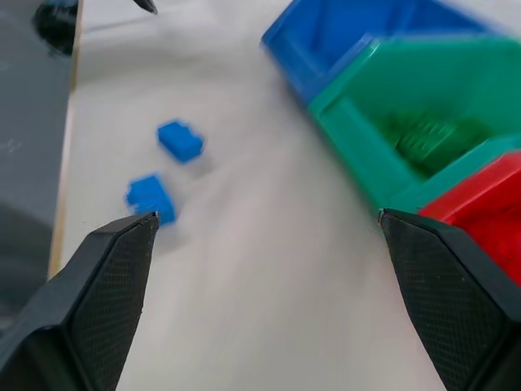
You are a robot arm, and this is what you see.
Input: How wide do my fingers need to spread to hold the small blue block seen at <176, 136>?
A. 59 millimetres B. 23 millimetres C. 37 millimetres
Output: B.
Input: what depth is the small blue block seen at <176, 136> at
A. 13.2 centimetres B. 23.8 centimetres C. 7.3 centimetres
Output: B.
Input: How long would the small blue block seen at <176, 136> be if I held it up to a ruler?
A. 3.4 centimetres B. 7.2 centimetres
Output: A.
